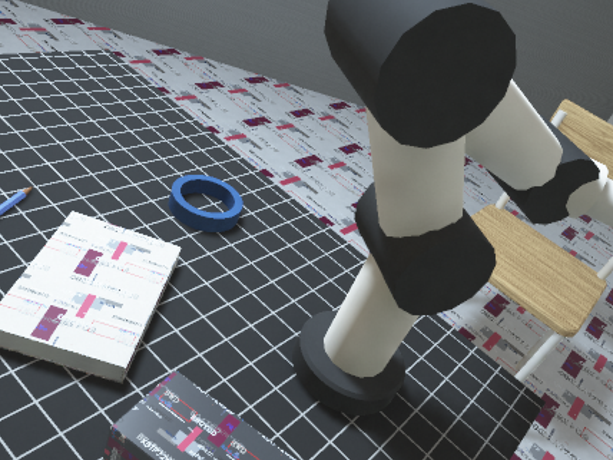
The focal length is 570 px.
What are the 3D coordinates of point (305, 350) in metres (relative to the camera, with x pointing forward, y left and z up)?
(0.606, 0.001, -0.130)

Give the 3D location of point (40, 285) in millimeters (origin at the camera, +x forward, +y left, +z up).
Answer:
(566, 265, -56)

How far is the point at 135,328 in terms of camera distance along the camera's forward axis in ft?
1.848

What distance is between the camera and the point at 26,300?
0.546 m

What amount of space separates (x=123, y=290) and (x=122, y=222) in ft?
0.481

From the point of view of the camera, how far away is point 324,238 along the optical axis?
84.6 cm

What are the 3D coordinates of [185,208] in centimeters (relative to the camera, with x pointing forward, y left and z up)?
(74.7, 15.9, 2.8)

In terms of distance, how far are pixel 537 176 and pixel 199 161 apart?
1.639 ft

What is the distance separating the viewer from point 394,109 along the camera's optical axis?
369 millimetres

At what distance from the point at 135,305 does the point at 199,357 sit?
0.086 m

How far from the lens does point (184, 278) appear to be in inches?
26.71

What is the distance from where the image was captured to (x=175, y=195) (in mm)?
761

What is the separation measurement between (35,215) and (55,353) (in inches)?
8.62

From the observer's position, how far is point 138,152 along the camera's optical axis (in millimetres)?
855

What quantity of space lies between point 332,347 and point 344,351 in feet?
0.055

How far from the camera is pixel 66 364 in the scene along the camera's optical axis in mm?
532

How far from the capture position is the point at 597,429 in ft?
6.249
